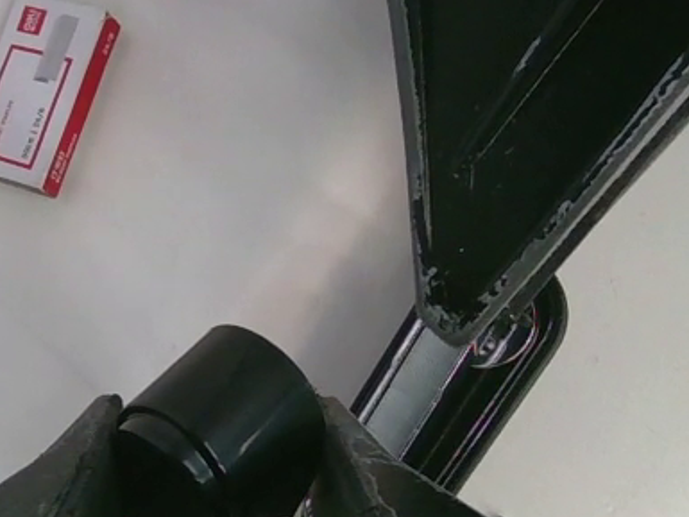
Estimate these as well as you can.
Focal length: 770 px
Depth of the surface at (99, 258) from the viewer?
~26.6 cm

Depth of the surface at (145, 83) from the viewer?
~27.9 cm

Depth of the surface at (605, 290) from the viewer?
~25.3 cm

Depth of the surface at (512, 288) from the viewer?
~15.5 cm

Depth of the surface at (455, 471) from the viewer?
~22.6 cm

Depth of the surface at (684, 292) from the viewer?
~25.2 cm

